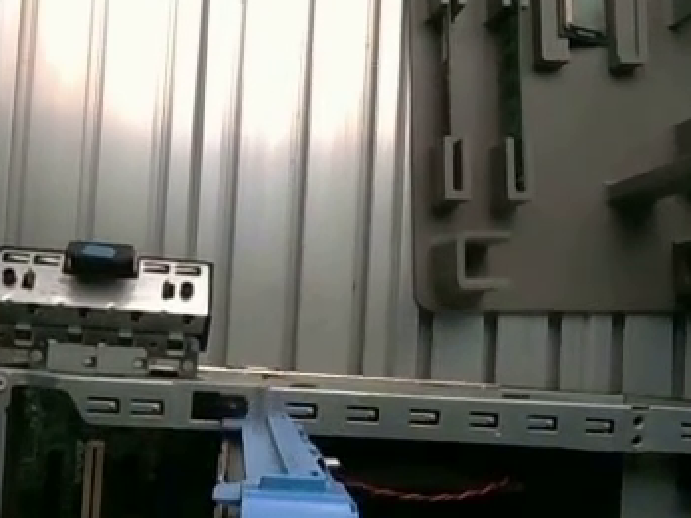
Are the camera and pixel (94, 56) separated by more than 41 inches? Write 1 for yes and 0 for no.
0
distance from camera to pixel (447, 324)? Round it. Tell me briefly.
In camera coordinates, pixel (447, 324) has a depth of 47 centimeters.
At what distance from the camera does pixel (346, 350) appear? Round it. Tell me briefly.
In camera coordinates, pixel (346, 350) has a depth of 46 centimeters.
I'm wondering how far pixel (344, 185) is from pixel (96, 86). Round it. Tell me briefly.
Measured point to point, pixel (96, 86) and pixel (344, 185) are 15 centimeters apart.
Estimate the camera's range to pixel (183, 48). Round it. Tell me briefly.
Looking through the camera, pixel (183, 48) is about 45 centimeters away.
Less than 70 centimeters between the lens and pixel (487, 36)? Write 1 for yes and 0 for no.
1
